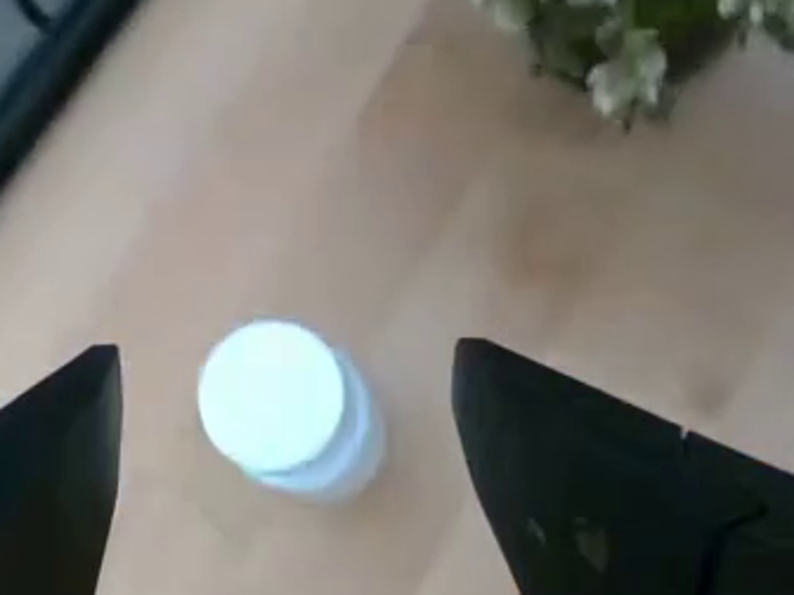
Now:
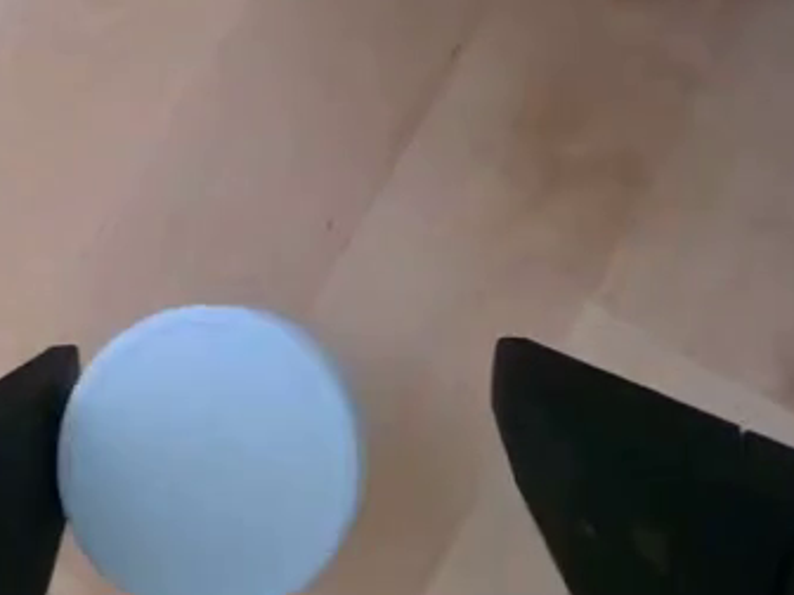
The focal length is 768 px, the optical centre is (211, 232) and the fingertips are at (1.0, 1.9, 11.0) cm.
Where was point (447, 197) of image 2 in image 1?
[453, 286]
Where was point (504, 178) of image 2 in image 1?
[492, 272]
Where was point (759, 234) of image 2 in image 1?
[668, 305]
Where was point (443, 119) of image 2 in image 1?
[451, 236]
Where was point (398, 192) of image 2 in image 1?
[420, 284]
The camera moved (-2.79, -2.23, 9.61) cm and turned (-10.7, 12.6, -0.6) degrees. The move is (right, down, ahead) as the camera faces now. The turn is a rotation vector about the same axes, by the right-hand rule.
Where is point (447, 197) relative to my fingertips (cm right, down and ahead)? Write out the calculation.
Match in image 1: (453, 286)
Lens distortion: small
With the camera's turn undone = (453, 286) rotated by (10.7, -12.6, 0.6) degrees = (277, 144)
Disparity in x = 277 − 447 = -170 px
Pixels from centre = 277 − 211 = 66 px
Depth = (focal length × move right − pixels from centre × move ahead) / disparity = (768 × (-2.79) − 66 × 9.61) / (-170) = (-2142.72 − 634.26) / (-170) = -2776.98 / (-170) = 16.3 cm
Right of the camera = (x − centre x) × depth / focal length = (447 − 211) × 16.3 / 768 = 5.0 cm
Down from the camera = (y − centre y) × depth / focal length = (197 − 232) × 16.3 / 768 = -0.7 cm
Offset = (right, down, depth) − fingertips = (5.0, -0.7, 16.3) − (1.0, 1.9, 11.0) = (4.0, -2.6, 5.3) cm
Would the fingertips close on that exact spot? no
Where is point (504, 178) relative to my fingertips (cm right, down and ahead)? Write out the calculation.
Match in image 1: (492, 272)
Lens distortion: small
With the camera's turn undone = (492, 272) rotated by (10.7, -12.6, 0.6) degrees = (313, 131)
Disparity in x = 313 − 504 = -191 px
Pixels from centre = 313 − 211 = 102 px
Depth = (focal length × move right − pixels from centre × move ahead) / disparity = (768 × (-2.79) − 102 × 9.61) / (-191) = (-2142.72 − 980.22) / (-191) = -3122.94 / (-191) = 16.4 cm
Right of the camera = (x − centre x) × depth / focal length = (504 − 211) × 16.4 / 768 = 6.3 cm
Down from the camera = (y − centre y) × depth / focal length = (178 − 232) × 16.4 / 768 = -1.2 cm
Offset = (right, down, depth) − fingertips = (6.3, -1.2, 16.4) − (1.0, 1.9, 11.0) = (5.3, -3.1, 5.4) cm
Would the fingertips close on that exact spot? no
